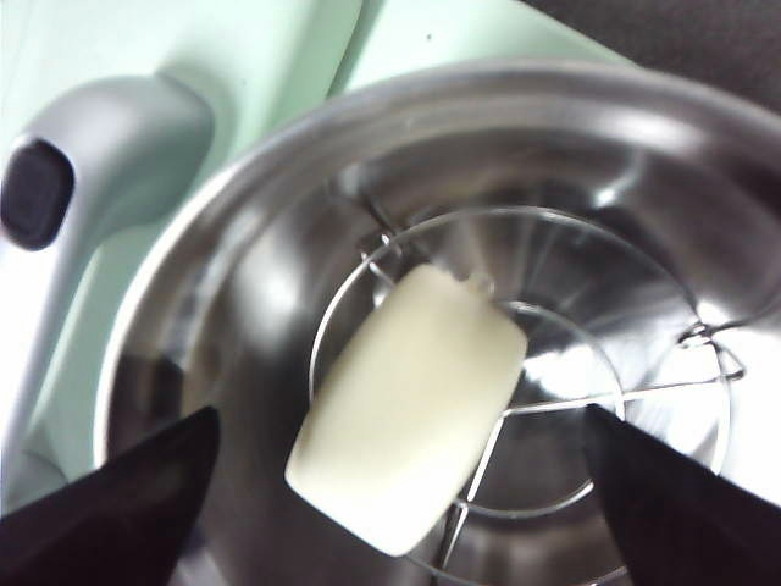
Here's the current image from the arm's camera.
### Give me the side offset to the small steamer, measured from the fingertips. Report lengths in cm. Use signs: + is right.
+2.0

### Up or down, and how much, to bring the fingers in line with the smooth plain bun in the wrist camera picture, in cm? Count up as positive.
+1.0

